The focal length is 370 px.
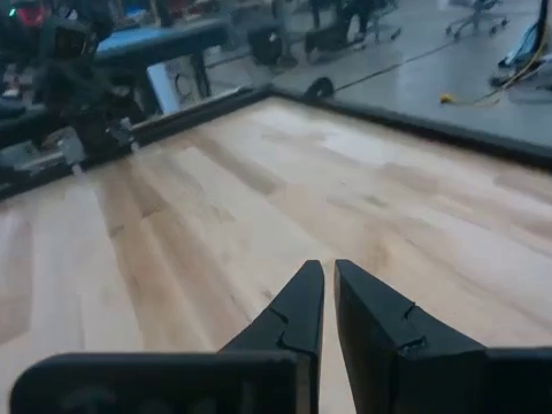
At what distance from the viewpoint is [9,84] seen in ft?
1.530

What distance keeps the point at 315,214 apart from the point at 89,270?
0.251 meters

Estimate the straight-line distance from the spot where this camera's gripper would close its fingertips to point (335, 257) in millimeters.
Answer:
232

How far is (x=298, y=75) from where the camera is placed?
4.363 m

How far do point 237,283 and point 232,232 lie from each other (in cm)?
8.2

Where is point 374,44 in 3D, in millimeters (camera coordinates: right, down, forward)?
(1301, -2145, 4865)

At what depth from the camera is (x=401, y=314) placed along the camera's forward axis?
0.070m

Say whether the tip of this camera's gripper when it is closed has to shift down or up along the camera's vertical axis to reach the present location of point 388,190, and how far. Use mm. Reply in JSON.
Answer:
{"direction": "up", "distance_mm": 37}

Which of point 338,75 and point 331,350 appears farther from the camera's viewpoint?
point 338,75

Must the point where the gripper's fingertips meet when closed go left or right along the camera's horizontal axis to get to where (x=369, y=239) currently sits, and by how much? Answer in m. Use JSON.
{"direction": "right", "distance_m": 0.072}

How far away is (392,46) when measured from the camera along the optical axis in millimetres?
4548

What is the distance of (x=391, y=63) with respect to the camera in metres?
3.949

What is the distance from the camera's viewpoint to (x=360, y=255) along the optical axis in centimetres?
32.9

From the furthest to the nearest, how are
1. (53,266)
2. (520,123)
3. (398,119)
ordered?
(520,123), (398,119), (53,266)

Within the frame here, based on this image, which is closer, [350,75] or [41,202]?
[41,202]

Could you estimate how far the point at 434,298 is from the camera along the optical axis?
0.272m

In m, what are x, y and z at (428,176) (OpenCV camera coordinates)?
(0.172, -0.034, 0.413)

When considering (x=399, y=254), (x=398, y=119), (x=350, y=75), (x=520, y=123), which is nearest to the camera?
(x=399, y=254)

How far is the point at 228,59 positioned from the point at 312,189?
17.005 ft

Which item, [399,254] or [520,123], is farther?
[520,123]

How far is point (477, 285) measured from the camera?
0.271 meters

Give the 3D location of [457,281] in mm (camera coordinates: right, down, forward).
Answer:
(139, 57, 280)

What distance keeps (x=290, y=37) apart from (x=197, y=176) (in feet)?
15.622

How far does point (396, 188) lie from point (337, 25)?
500.7 centimetres

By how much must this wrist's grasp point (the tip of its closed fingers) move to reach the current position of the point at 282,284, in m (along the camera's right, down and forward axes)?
(-0.009, 0.048, 0.213)

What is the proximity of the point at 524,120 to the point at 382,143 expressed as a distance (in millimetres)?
2409

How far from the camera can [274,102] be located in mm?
785
